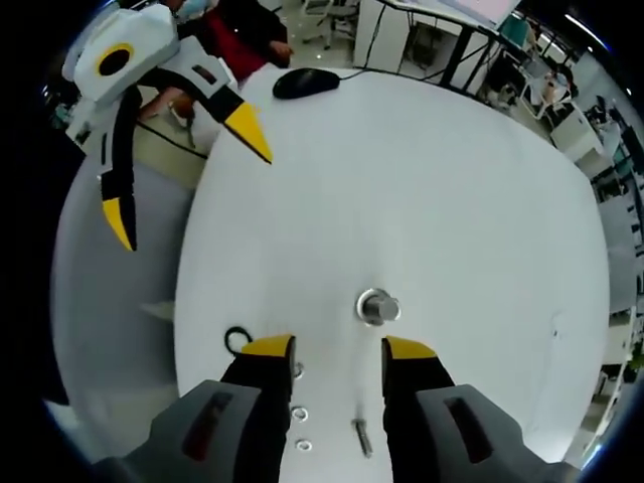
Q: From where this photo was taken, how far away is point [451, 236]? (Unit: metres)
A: 0.224 m
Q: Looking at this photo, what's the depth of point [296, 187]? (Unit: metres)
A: 0.236 m
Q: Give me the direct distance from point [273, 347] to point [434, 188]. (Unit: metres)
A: 0.249 m
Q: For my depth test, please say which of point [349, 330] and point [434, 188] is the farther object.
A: point [434, 188]
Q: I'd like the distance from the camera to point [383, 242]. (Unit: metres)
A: 0.221 m
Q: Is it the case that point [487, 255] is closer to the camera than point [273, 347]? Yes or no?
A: no
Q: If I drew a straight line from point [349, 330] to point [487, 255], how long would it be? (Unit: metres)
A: 0.196 m
